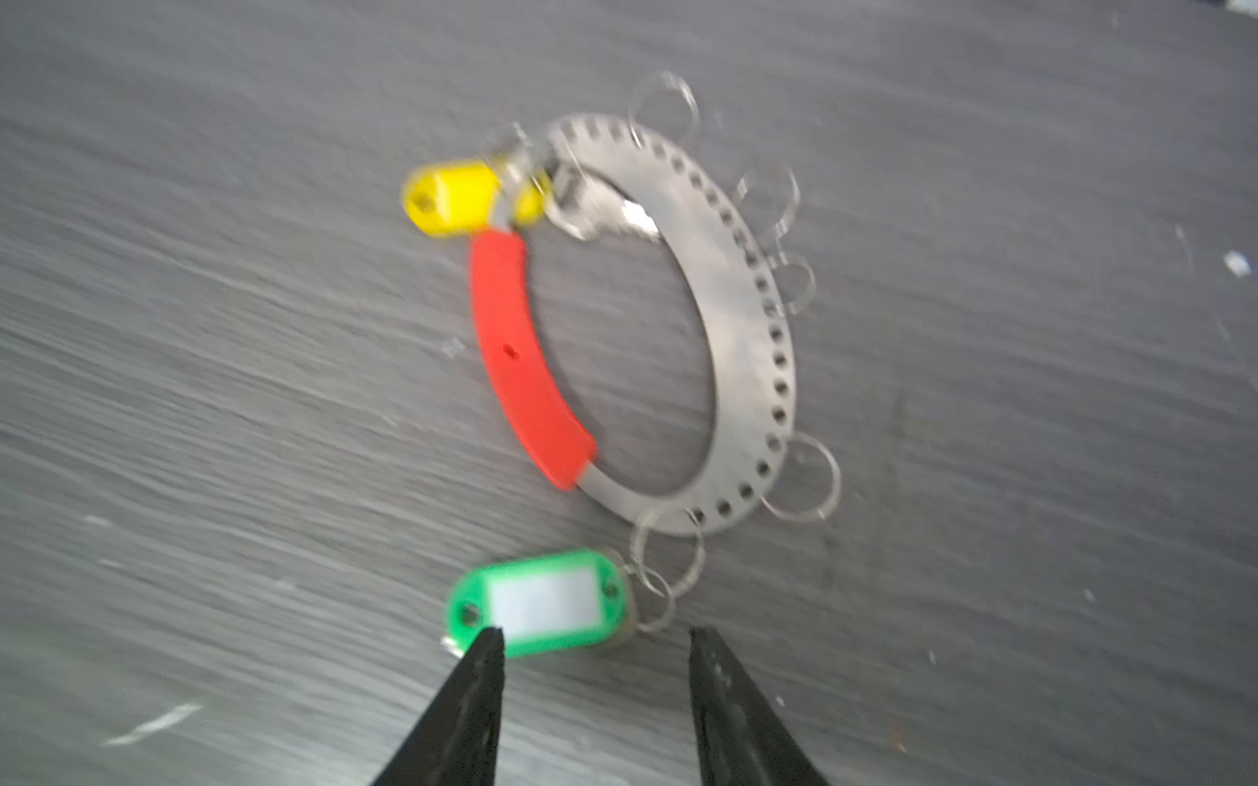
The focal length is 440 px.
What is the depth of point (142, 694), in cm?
12.0
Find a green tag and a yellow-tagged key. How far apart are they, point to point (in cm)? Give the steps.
Green tag: pixel (557, 601), depth ≈ 12.1 cm
Yellow-tagged key: pixel (447, 192), depth ≈ 14.3 cm
Difference across the image ≈ 12.1 cm
Depth difference = 14.3 − 12.1 = 2.2 cm
Distance = √(difference across the image² + depth difference²) = √(12.1² + 2.2²) = 12.3 cm
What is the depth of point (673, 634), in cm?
12.4
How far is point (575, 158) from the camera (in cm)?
15.6
